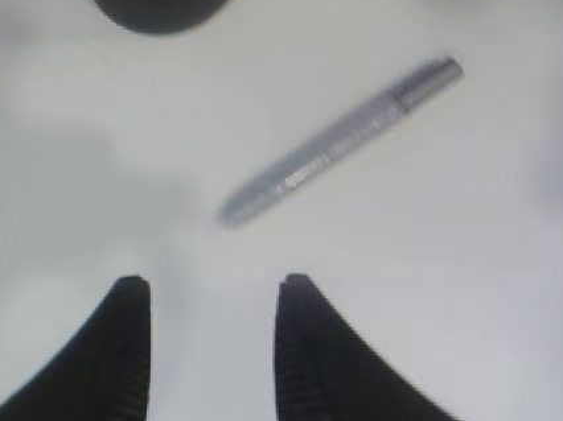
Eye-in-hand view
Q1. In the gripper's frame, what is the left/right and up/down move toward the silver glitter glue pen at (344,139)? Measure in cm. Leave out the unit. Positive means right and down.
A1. 6.3, 3.1

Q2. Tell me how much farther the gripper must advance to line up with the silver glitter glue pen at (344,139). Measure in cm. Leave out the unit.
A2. 18.2

